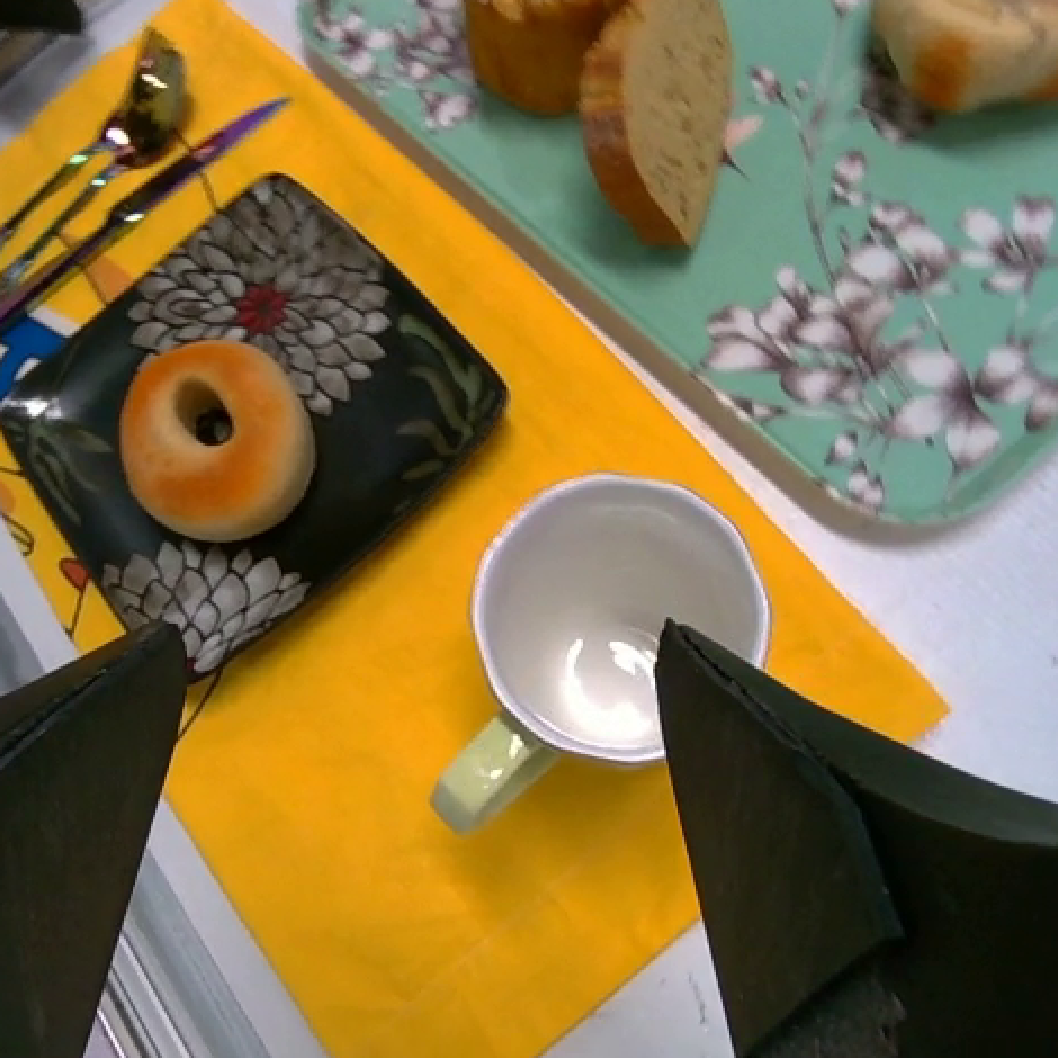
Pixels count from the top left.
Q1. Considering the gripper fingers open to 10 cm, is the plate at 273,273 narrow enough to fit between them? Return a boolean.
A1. False

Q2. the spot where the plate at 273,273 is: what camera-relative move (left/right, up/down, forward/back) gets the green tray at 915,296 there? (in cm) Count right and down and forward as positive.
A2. [-28.7, -2.7, +6.0]

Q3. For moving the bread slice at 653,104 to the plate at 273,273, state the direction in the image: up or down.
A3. down

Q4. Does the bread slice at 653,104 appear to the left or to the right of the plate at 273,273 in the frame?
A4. right

